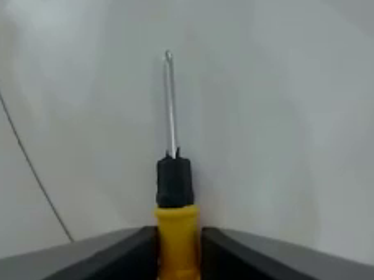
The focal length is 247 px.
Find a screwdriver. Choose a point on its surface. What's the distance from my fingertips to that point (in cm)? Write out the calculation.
Where the fingertips would meet: at (164, 222), depth ≈ 10.7 cm
Screwdriver: at (174, 213), depth ≈ 10.7 cm
Ahead = object depth − fingertip depth = 10.7 − 10.7 = 0.0 cm
Right of the fingertips ≈ 0.5 cm
Down from the fingertips ≈ -0.4 cm
Distance = √(ahead² + right² + down²) = √(0.0² + 0.5² + (-0.4)²) = 0.6 cm
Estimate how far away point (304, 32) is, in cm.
12.1
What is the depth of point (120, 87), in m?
0.152
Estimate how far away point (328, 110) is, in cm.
11.0
